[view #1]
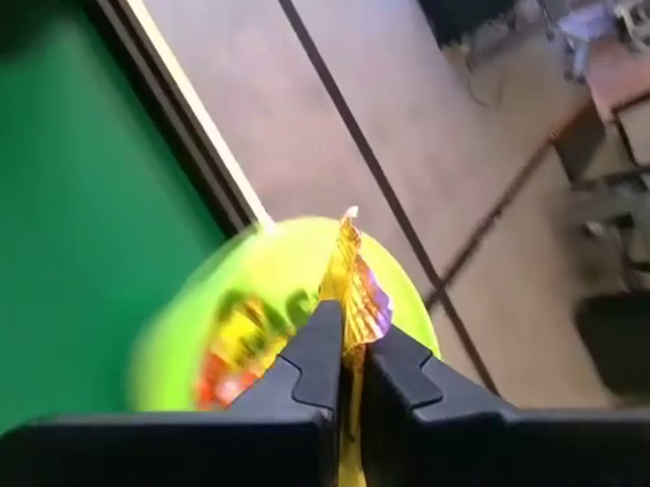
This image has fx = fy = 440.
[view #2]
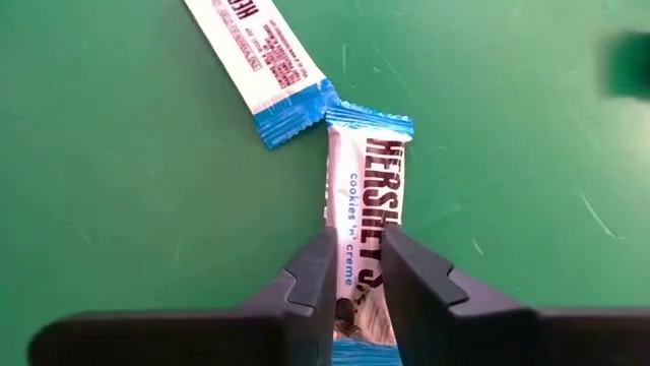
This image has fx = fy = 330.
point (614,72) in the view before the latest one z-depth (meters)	4.03
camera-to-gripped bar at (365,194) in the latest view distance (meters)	0.11
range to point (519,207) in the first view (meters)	2.75
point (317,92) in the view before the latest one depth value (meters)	1.72
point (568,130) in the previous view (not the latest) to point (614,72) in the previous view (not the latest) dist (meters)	0.97
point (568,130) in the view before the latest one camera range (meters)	3.63
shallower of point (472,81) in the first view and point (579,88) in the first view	point (472,81) in the first view
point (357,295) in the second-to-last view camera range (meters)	0.10
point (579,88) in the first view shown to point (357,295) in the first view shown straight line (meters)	4.86
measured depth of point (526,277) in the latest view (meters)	0.12
